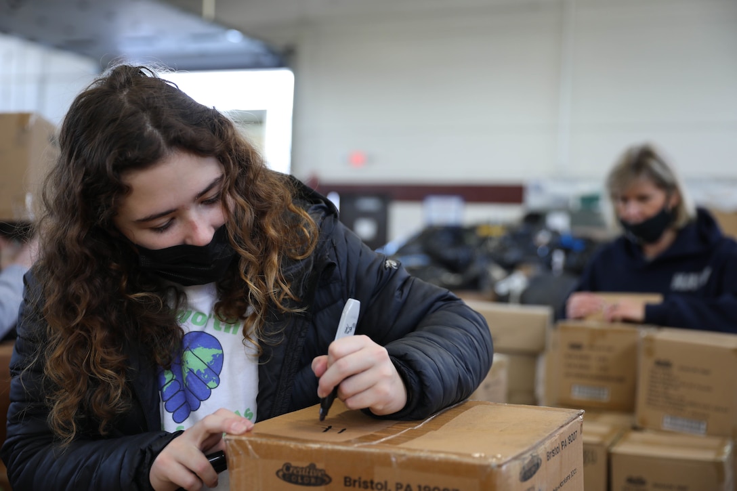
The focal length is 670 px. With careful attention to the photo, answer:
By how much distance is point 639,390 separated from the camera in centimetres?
200

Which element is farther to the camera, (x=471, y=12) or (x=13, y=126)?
(x=471, y=12)

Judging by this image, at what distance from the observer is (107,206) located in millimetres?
1077

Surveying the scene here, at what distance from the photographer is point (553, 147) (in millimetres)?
6465

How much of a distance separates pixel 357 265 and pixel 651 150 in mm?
1886

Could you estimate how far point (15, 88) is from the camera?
822cm

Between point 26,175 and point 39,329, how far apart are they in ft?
3.76

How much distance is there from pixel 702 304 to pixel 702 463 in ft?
2.49

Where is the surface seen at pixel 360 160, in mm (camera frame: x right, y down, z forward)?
(-84, -919, 7215)

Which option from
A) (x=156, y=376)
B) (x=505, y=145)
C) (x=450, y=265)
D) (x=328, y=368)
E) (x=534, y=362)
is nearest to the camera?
(x=328, y=368)

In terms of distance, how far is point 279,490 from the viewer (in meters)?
0.73

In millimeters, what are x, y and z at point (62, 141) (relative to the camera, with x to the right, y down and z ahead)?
(-503, -172, 1104)

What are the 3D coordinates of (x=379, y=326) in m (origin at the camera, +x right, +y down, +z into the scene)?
(0.02, 0.14, 1.14)

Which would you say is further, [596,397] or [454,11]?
[454,11]

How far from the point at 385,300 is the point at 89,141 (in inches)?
21.2

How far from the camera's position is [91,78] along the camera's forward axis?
115cm

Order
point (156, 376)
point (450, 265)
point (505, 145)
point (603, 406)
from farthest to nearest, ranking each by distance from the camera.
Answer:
point (505, 145), point (450, 265), point (603, 406), point (156, 376)

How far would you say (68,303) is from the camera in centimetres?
110

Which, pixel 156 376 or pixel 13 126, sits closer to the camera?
pixel 156 376

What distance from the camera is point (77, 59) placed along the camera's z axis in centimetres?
822

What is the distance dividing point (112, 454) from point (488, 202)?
19.6 ft

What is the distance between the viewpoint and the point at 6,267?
2.14 meters

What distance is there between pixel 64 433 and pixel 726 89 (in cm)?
634
